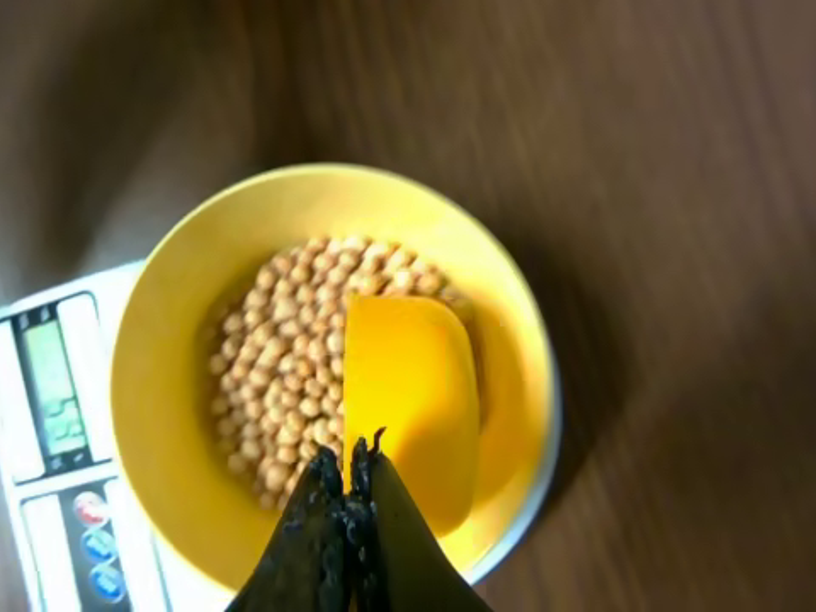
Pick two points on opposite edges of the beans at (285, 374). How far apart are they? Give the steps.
Physical span ≈ 9.2 cm
Edges: (219, 450), (402, 244)
Span in the image = √((402 - 219)² + (450 - 244)²) = 276 px
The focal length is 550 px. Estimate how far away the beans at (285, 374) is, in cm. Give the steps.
Distance = focal length · physical span / span in the image = 550 · 9.2 / 276 = 18.3 cm
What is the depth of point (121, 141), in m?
0.247
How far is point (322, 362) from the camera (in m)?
0.180
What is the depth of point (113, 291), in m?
0.219
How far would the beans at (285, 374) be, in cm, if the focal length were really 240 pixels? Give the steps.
Distance = focal length · physical span / span in the image = 240 · 9.2 / 276 = 8.0 cm
